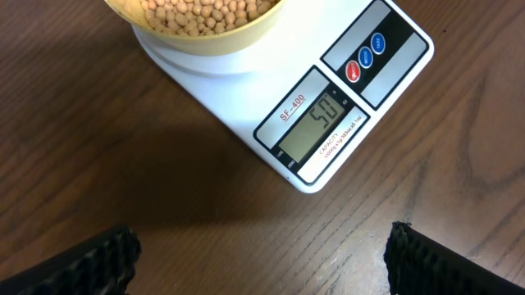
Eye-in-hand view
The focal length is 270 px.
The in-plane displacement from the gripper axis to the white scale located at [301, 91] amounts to 0.026 m to the right and 0.027 m up.
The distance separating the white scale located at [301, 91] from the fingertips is 0.116 m.
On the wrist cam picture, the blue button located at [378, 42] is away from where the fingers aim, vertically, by 0.056 m up.
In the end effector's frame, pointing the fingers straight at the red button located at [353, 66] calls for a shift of 0.063 m to the right and 0.041 m up.
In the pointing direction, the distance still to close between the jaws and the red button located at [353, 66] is 0.124 m.
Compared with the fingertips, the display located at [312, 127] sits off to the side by 0.033 m to the right.
